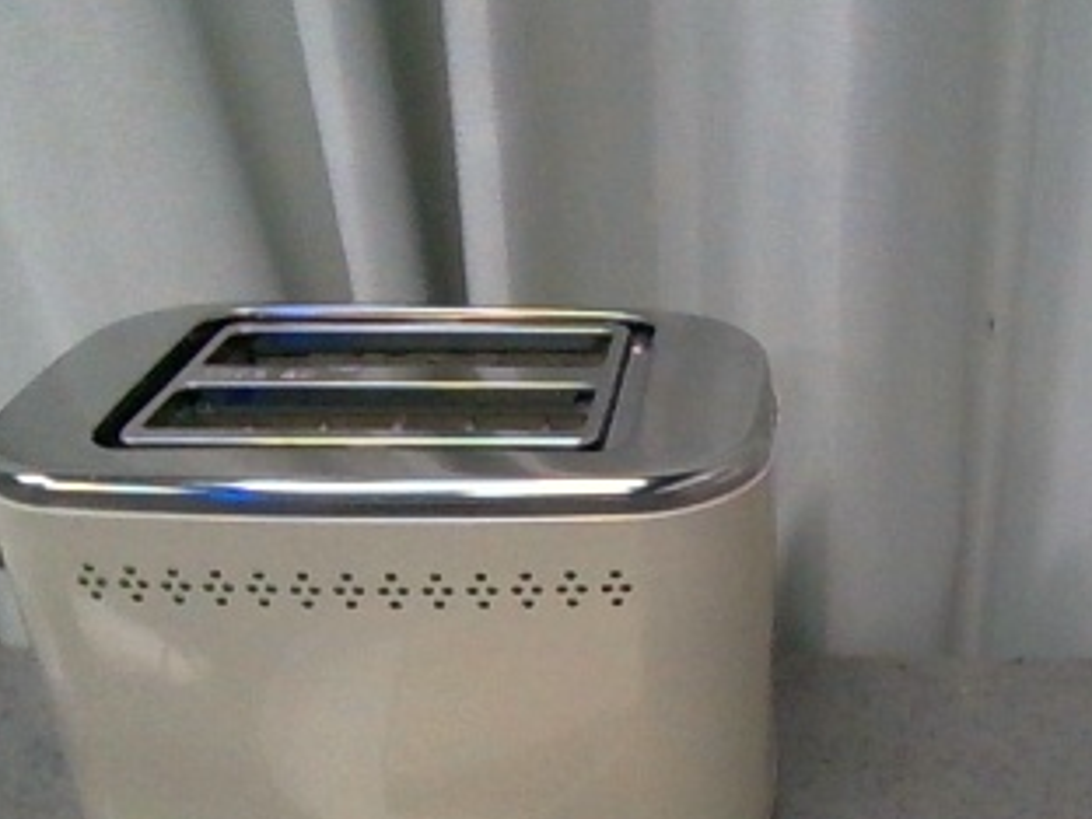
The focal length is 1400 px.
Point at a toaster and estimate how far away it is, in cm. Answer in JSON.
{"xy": [397, 589], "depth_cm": 41.9}
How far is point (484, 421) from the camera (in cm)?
43.9
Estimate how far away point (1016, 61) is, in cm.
56.9
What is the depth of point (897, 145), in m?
0.561
